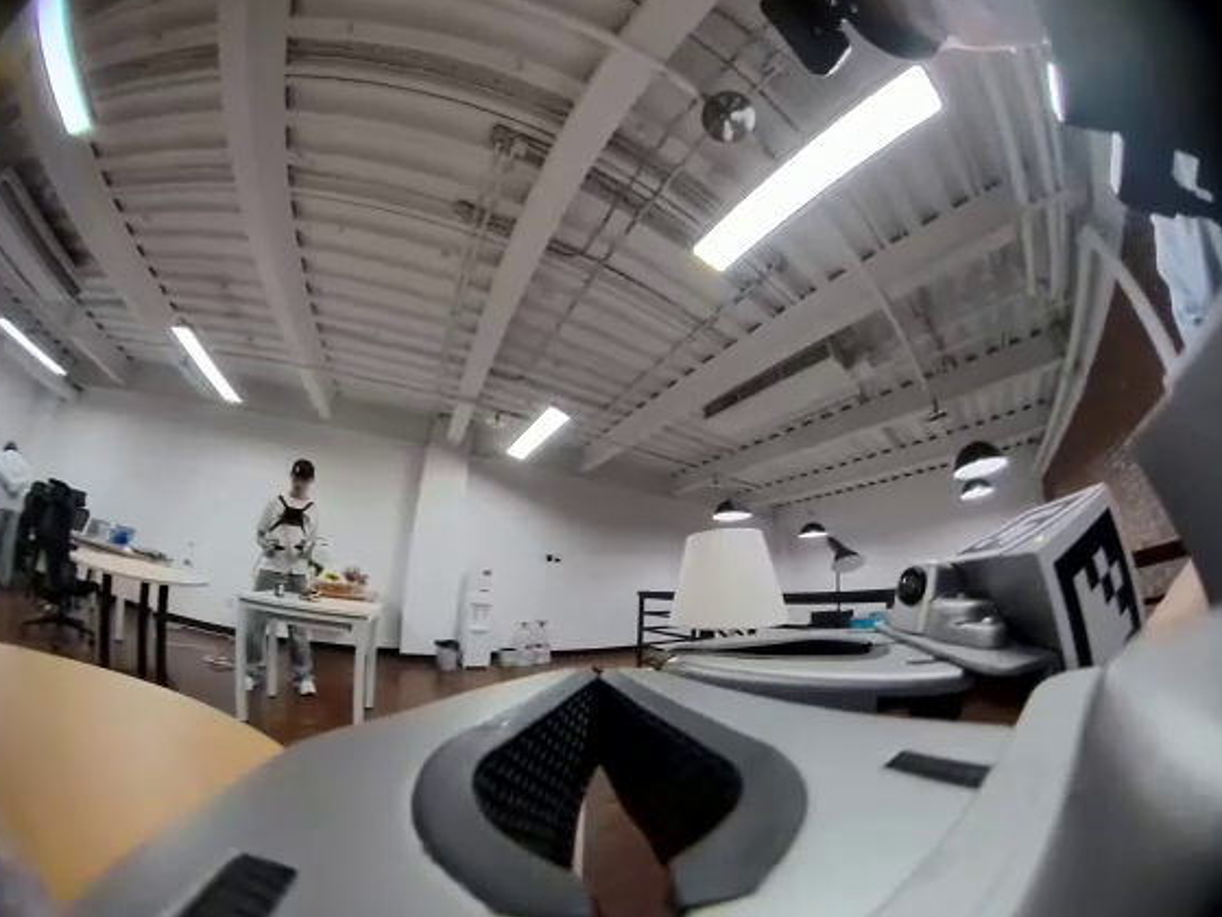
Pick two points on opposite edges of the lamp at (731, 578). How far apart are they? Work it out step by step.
True span ≈ 16.1 cm
Edge pixels: (679, 578), (775, 578)
Span in pixels = 775 − 679 = 96 px
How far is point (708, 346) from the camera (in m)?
2.406
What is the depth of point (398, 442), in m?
3.403
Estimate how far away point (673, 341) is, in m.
2.394
